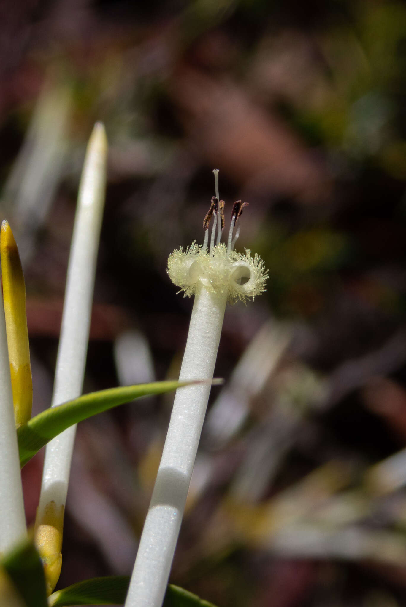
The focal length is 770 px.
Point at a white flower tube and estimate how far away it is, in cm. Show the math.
Position in the image: (71, 348)
Edges: (50, 589), (97, 122)
Size in the image = √((97 − 50)² + (589 − 122)²) = 469 px
Physical size ≈ 2.3 cm
Distance = focal length × physical size / size in the image = 770 × 2.3 / 469 = 3.8 cm
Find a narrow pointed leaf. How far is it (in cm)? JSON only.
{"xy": [80, 413], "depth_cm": 3.1}
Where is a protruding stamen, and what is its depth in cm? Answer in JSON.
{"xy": [233, 221], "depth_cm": 3.9}
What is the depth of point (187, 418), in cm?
3.4
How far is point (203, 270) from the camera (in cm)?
3.6
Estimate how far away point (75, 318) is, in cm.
3.7
